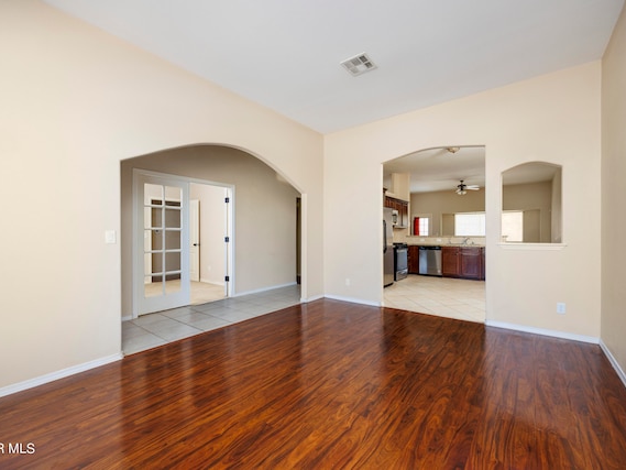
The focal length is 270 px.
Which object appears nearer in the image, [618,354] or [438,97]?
[618,354]

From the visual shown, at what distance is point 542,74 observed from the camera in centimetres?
324

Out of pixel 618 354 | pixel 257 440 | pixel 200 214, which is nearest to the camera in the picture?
pixel 257 440

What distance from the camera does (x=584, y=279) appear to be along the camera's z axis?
3.08 meters

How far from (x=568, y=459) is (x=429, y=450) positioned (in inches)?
28.1

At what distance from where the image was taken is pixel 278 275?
6.27m

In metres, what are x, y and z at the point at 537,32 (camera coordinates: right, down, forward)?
(2.08, -1.88, 2.56)

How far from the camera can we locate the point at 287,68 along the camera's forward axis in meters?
3.11

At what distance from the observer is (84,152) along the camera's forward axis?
2406 mm

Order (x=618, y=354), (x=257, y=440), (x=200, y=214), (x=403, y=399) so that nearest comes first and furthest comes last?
(x=257, y=440) < (x=403, y=399) < (x=618, y=354) < (x=200, y=214)

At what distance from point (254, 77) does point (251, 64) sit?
0.85 feet

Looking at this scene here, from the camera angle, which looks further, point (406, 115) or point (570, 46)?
point (406, 115)

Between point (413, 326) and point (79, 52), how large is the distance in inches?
180

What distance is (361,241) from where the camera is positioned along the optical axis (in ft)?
15.7

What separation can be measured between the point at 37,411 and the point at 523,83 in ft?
18.5

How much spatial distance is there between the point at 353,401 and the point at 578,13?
12.1 ft

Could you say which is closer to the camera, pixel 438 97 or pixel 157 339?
pixel 157 339

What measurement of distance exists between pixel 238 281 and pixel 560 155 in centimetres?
515

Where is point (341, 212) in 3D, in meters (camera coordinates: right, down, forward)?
(0.52, -0.41, 5.03)

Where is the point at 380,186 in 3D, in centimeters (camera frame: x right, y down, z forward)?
(112, -81, 461)

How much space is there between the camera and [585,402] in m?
1.99

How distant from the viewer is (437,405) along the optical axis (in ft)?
6.40

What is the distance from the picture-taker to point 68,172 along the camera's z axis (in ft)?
7.65
